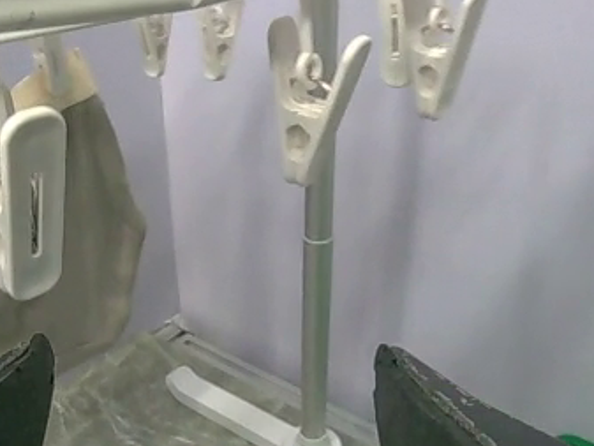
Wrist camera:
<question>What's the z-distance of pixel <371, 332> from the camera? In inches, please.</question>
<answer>28.4 in.</answer>
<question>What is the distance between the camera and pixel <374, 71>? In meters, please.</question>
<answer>Depth: 0.616 m.</answer>
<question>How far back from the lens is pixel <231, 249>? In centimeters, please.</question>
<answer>It's roughly 80.1 cm from the lens.</answer>
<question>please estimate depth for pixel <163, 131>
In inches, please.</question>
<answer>31.3 in.</answer>
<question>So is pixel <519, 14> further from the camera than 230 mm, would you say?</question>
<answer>Yes.</answer>
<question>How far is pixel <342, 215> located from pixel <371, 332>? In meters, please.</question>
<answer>It comes to 0.129 m.</answer>
